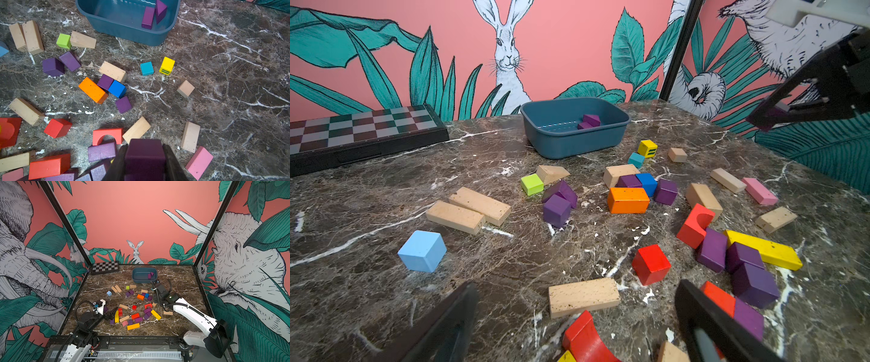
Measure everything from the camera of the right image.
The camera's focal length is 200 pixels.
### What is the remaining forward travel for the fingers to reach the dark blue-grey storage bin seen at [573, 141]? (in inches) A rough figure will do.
13 inches

